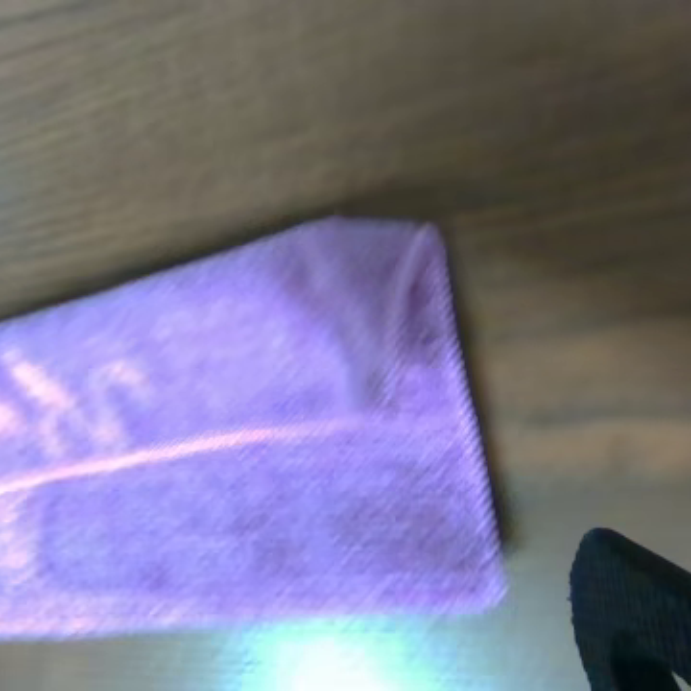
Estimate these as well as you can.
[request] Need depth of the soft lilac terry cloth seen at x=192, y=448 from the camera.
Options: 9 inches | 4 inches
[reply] 9 inches
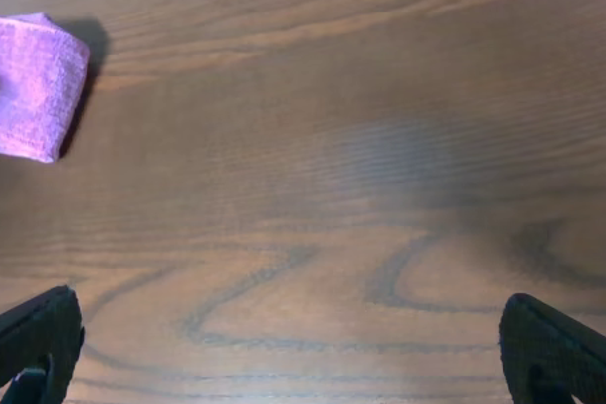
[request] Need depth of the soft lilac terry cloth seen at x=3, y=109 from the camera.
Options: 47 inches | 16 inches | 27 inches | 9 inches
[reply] 16 inches
